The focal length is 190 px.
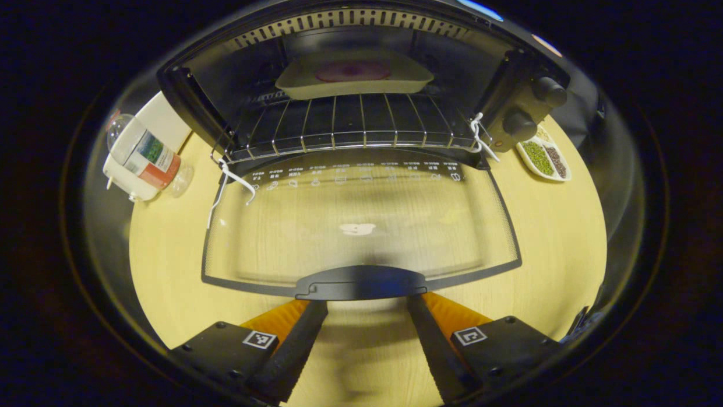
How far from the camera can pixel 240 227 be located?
161 millimetres

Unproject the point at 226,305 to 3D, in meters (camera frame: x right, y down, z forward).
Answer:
(-0.142, 0.119, 0.127)

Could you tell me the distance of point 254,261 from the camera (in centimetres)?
14.7

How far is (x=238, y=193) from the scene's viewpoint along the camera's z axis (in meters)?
0.176

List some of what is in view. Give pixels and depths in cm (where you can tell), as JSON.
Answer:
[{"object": "table", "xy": [169, 287]}, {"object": "open oven", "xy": [362, 83], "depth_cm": 14.8}]

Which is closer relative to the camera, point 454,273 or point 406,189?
point 454,273

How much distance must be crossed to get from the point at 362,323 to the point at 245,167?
0.199 m

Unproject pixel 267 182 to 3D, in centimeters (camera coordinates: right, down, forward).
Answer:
(-10.1, -2.6, 18.0)

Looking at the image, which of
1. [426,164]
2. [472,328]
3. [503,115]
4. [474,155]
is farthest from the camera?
[426,164]

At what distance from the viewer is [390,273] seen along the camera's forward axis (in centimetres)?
10.9

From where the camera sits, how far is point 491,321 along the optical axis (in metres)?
0.061

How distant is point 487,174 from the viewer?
0.590 feet

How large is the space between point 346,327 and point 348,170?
0.549 ft

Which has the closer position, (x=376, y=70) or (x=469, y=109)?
(x=469, y=109)

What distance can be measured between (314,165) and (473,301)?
22.3cm

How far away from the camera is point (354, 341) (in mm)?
119

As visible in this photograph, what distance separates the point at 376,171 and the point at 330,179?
0.045 m

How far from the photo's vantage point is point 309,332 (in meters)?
0.089
